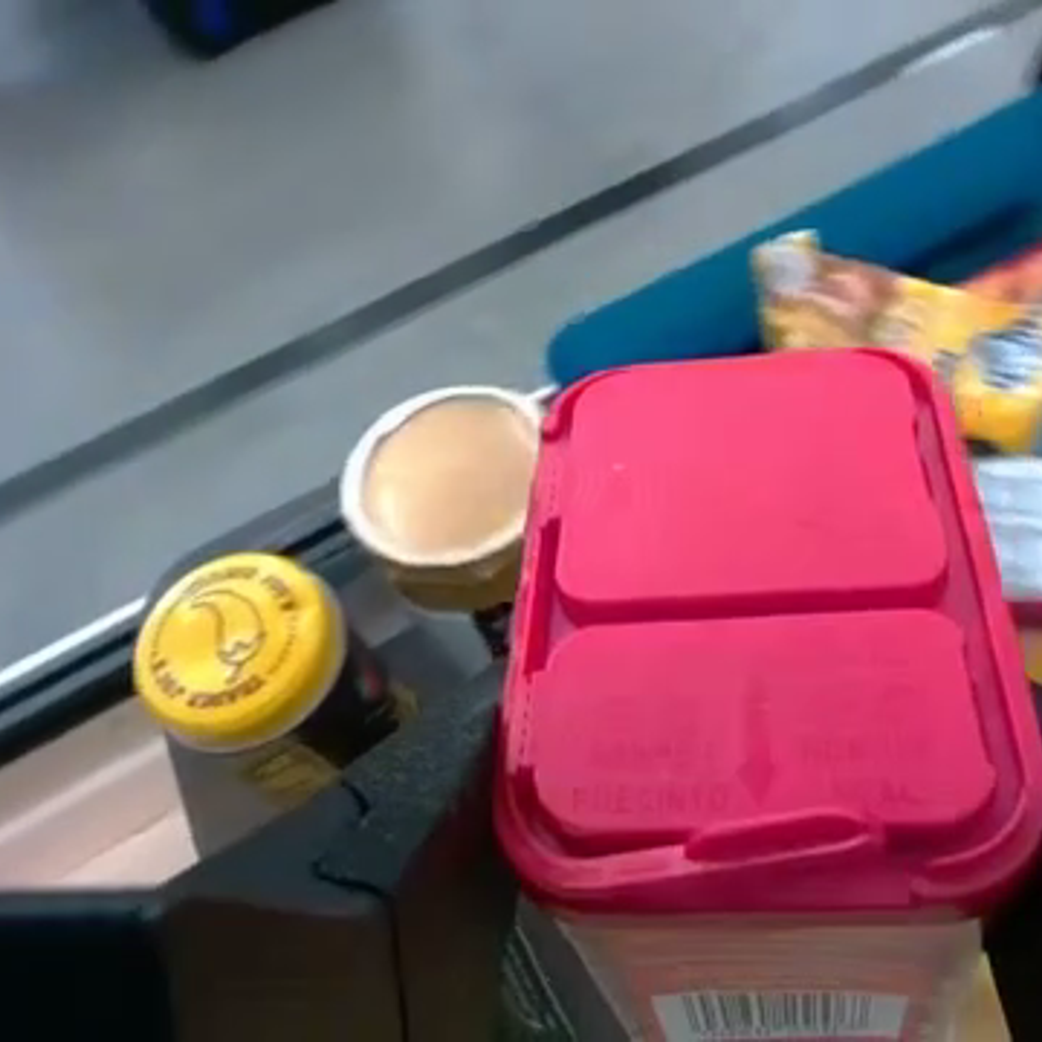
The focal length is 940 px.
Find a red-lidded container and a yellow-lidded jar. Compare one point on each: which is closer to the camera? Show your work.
Red-lidded container: pixel (777, 785), depth ≈ 7.6 cm
Yellow-lidded jar: pixel (267, 693), depth ≈ 22.2 cm
Compare the depths: 7.6 < 22.2
Closer to the camera: red-lidded container
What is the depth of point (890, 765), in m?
0.076
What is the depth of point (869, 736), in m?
0.078
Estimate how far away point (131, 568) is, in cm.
147.1
